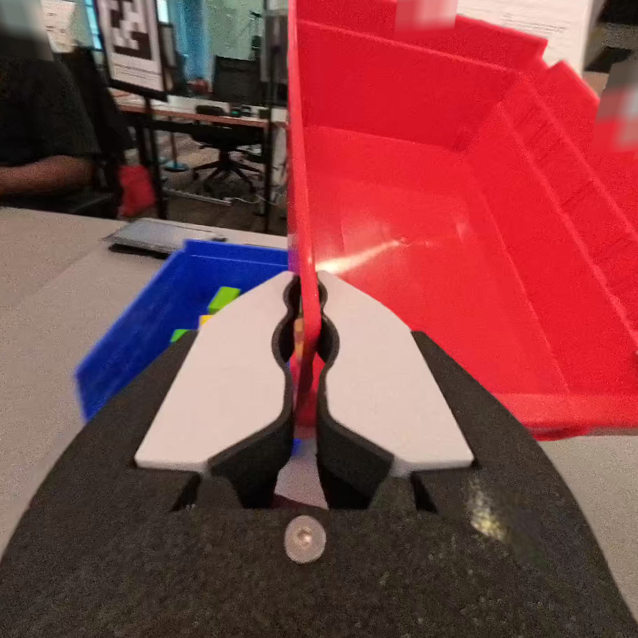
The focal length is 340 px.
Which is further off, point column 22, row 264 or point column 632, row 415?
(a) point column 632, row 415 (b) point column 22, row 264
Answer: b
Can you measure point column 154, row 94 to point column 256, row 74?
(a) 180.8 inches (b) 98.5 inches (c) 608.3 inches (d) 331.6 inches
Answer: b
Tell me which of point column 256, row 74 and point column 333, row 412 sits nearer to the lens.
(a) point column 333, row 412 (b) point column 256, row 74
Answer: a
Report the depth value at point column 59, row 193.
(a) 37.0 inches (b) 55.9 inches (c) 127.5 inches (d) 84.4 inches
Answer: a
